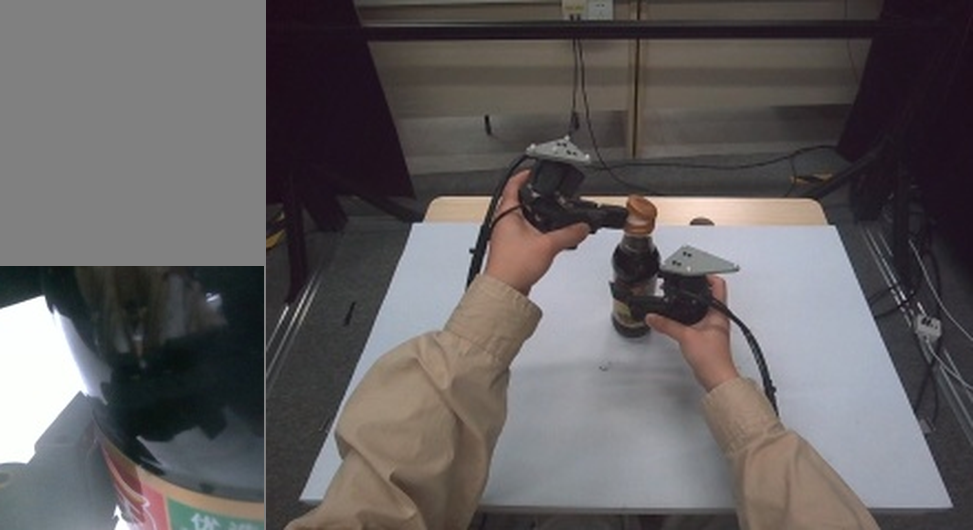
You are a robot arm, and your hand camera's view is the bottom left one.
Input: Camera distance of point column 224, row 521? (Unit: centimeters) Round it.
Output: Approximately 6 centimeters
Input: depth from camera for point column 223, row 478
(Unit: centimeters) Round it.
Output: Approximately 6 centimeters
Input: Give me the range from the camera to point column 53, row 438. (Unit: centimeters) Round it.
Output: Approximately 8 centimeters
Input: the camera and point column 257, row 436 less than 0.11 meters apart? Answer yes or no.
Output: Yes
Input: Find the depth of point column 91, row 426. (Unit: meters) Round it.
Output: Approximately 0.09 meters
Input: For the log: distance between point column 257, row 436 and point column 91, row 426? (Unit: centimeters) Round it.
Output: Approximately 4 centimeters
